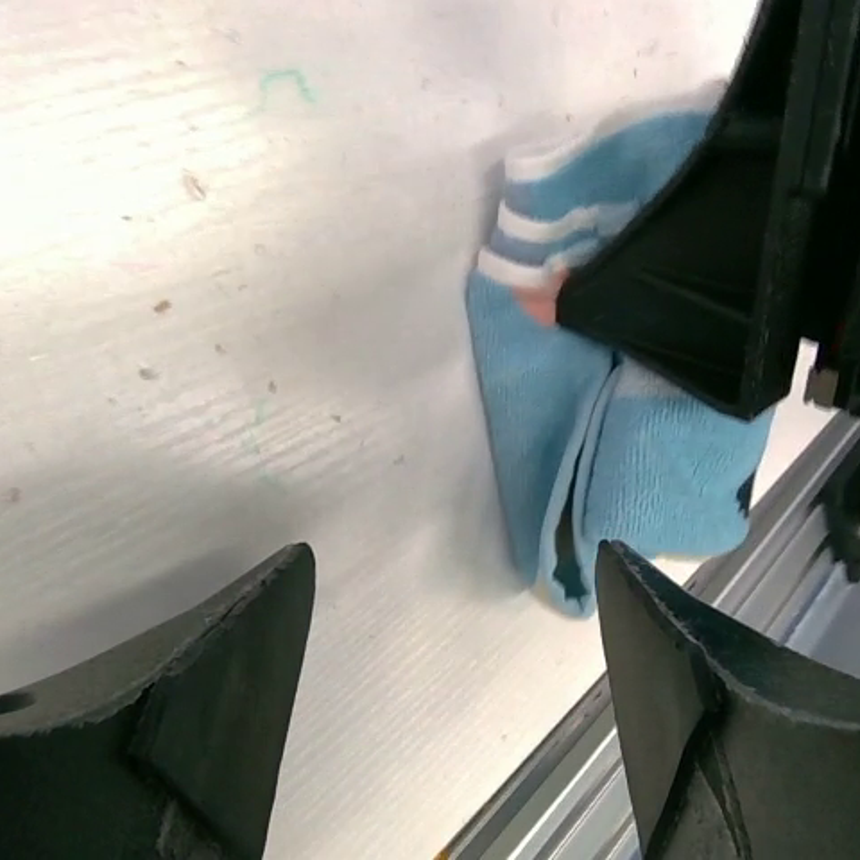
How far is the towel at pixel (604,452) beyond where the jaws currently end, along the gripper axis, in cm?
4.8 centimetres
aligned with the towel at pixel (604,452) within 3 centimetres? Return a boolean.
false
